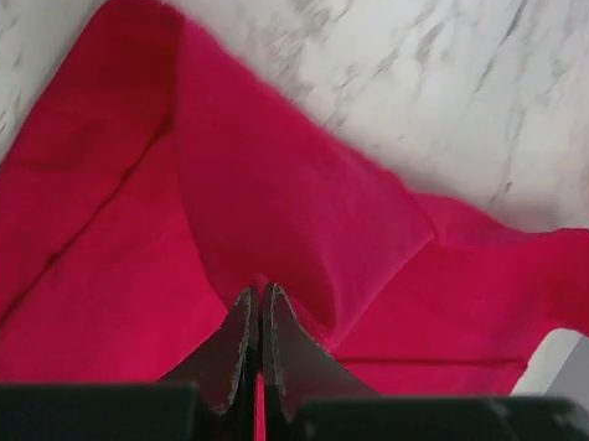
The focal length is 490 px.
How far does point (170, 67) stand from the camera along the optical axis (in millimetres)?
233

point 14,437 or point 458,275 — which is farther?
point 458,275

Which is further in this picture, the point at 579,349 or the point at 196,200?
the point at 579,349

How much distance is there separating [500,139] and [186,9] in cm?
30.1

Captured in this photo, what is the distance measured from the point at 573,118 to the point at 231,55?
38.1 centimetres

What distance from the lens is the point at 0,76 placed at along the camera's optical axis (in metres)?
0.198

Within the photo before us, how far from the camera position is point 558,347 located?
726 millimetres

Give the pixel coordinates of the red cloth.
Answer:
(272,196)

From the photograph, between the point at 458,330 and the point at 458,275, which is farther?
the point at 458,330

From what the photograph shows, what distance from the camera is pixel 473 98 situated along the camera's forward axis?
15.15 inches

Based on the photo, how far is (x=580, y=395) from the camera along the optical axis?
77.3cm

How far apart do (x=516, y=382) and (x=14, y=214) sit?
0.630 meters

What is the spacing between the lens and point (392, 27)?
31.2cm

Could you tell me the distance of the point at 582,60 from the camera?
1.486ft

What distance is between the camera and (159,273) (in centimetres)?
27.8

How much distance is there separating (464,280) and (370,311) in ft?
0.368

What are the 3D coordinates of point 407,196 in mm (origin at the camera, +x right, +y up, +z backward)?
(80, 17, -352)

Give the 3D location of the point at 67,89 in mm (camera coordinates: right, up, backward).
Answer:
(-102, 59, -213)
